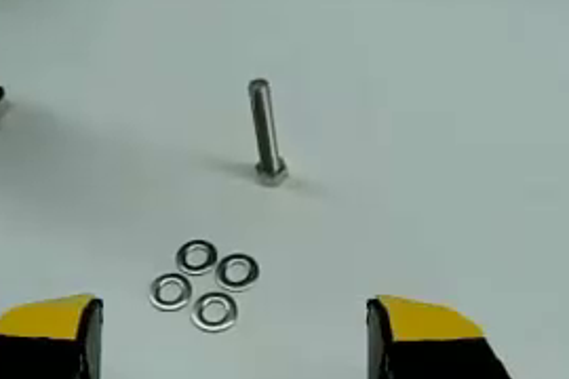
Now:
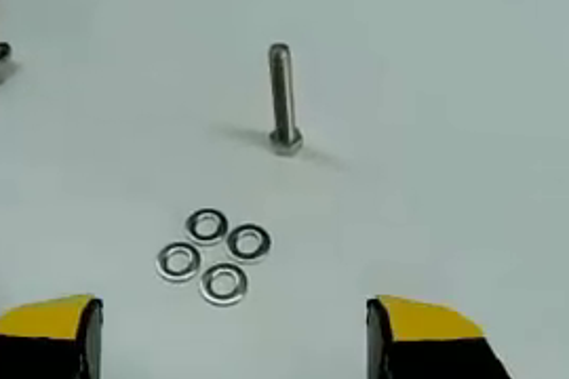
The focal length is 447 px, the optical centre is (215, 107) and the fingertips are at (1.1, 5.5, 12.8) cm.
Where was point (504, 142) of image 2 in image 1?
[487, 159]
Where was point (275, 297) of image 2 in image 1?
[265, 322]
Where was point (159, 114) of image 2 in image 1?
[147, 150]
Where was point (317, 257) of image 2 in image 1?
[305, 281]
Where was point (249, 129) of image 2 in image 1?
[235, 162]
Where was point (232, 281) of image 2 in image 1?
[223, 308]
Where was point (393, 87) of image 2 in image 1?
[375, 112]
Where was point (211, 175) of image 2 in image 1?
[199, 207]
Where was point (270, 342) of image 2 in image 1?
[262, 364]
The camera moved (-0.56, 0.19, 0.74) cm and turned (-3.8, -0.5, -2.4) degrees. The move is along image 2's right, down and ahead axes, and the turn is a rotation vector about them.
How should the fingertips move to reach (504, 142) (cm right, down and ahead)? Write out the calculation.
In image 1: (487, 159)
Lens distortion: too large to triangulate
Depth by eye ≈ 20.5 cm
Right of the camera ≈ 15.6 cm
Down from the camera ≈ 1.9 cm
Offset = (right, down, depth) - fingertips = (15.6, 1.9, 20.5) - (1.1, 5.5, 12.8) = (14.5, -3.6, 7.7) cm
Between the fingers? no
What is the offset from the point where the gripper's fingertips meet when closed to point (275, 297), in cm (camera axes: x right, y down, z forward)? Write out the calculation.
In image 1: (265, 322)
Lens distortion: noticeable, but triangulation still works here
With the camera's turn undone = (265, 322) rotated by (3.8, 0.5, 2.4) degrees = (259, 289)
Parallax in x = 259 - 275 = -16 px
Pixels from centre = 259 - 215 = 44 px
Depth = (focal length · move right - pixels from centre · move ahead) / parallax = (447 · (-0.56) - 44 · 0.74) / (-16) = (-250.32 - 32.56) / (-16) = -282.88 / (-16) = 17.7 cm
Right of the camera ≈ 2.5 cm
Down from the camera ≈ 8.1 cm
Offset = (right, down, depth) - fingertips = (2.5, 8.1, 17.7) - (1.1, 5.5, 12.8) = (1.4, 2.6, 4.9) cm
Between the fingers? no
